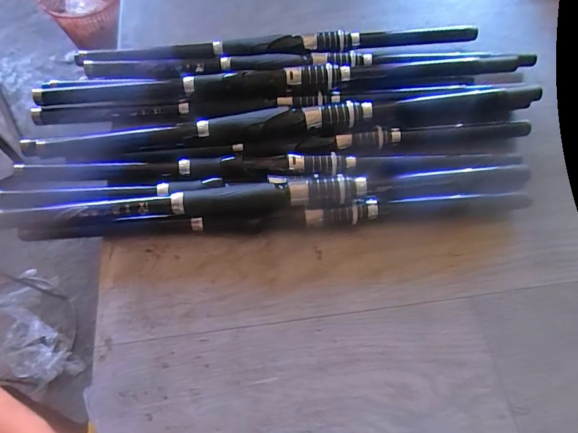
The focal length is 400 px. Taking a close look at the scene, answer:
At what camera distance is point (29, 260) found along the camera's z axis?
1199 mm

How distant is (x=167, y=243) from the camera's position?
0.41 m

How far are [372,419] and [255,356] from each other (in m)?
0.12

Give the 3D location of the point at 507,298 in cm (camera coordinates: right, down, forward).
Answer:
(21.7, 8.2, 39.6)

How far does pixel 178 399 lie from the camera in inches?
13.68

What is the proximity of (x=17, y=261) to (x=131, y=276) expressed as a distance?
104.5 centimetres

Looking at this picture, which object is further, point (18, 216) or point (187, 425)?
point (18, 216)

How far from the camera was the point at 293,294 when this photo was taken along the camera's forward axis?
1.283ft

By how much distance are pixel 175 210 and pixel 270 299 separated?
5.02 inches

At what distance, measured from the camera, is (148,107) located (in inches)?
18.17

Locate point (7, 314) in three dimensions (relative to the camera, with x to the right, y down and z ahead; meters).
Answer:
(-0.786, 0.275, 1.110)

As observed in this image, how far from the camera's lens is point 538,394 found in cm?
35.3

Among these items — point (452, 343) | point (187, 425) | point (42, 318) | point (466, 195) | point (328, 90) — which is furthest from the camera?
point (42, 318)

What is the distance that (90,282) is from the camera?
1169mm

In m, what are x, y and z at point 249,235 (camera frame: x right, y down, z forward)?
(-0.041, 0.020, 0.413)

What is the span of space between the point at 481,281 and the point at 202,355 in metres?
0.28

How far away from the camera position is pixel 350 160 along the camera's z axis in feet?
1.43

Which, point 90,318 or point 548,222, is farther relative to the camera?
point 90,318

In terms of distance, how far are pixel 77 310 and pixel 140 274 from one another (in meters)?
0.90

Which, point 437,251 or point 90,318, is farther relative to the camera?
point 90,318

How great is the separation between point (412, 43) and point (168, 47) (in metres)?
0.32

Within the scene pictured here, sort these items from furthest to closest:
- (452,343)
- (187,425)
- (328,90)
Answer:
(328,90), (452,343), (187,425)

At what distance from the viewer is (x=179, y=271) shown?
39.7 centimetres
